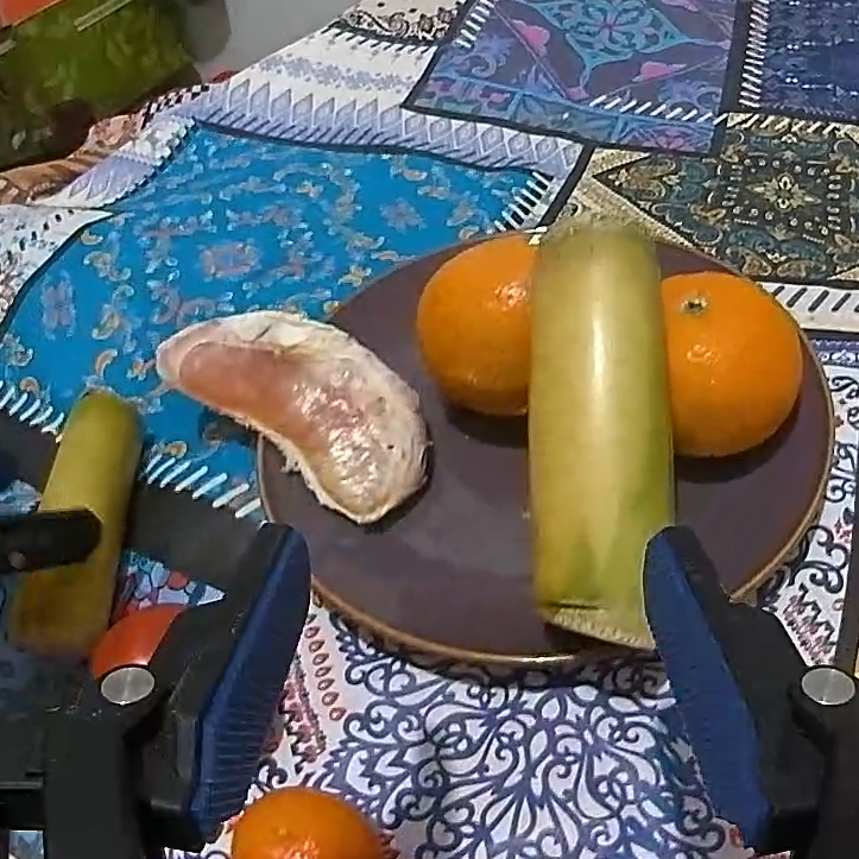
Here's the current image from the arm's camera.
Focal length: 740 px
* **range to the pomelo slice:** 247 mm
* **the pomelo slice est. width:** 47 mm
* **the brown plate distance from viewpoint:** 190 mm
